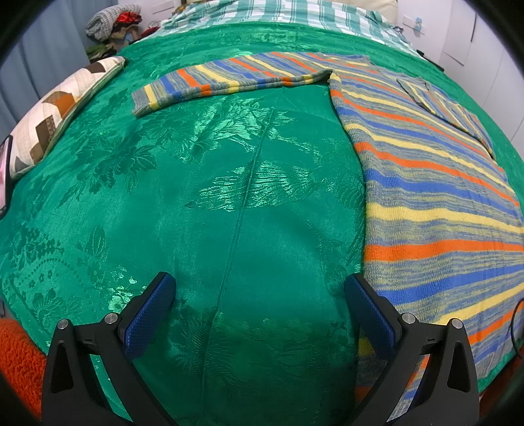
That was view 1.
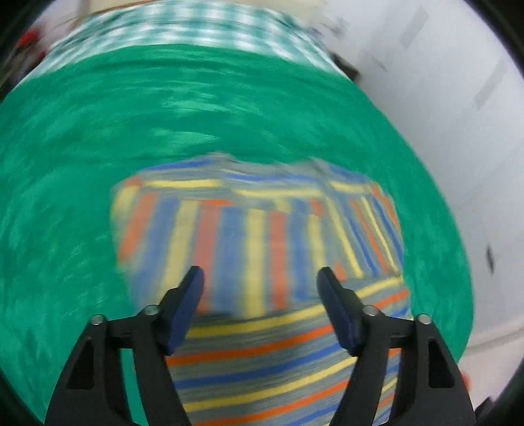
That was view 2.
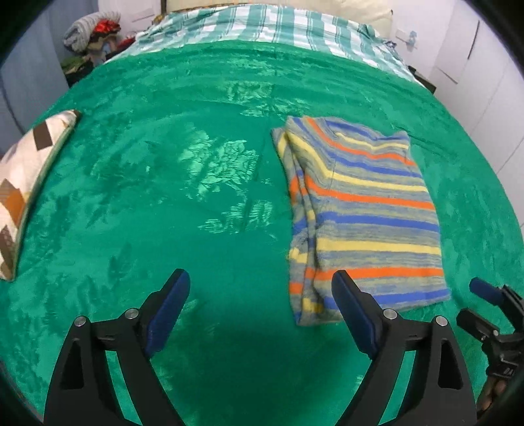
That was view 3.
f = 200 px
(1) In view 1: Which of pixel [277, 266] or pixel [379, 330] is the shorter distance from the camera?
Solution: pixel [379, 330]
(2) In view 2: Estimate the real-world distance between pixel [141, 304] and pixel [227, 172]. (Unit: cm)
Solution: 19.4
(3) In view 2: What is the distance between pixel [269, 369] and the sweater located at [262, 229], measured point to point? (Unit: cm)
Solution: 16.1
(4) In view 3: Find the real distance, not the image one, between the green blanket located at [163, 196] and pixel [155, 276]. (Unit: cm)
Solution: 8.9
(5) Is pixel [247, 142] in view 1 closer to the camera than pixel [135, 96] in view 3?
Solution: yes
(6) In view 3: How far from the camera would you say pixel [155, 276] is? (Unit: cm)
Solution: 16.4
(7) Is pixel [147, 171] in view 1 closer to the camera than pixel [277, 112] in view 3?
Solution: yes
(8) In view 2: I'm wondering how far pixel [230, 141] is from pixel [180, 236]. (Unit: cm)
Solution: 16.9
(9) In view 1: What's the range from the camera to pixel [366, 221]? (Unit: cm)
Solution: 10.7
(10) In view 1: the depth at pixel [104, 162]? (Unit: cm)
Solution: 13.8
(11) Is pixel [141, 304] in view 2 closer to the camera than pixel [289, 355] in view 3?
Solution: no
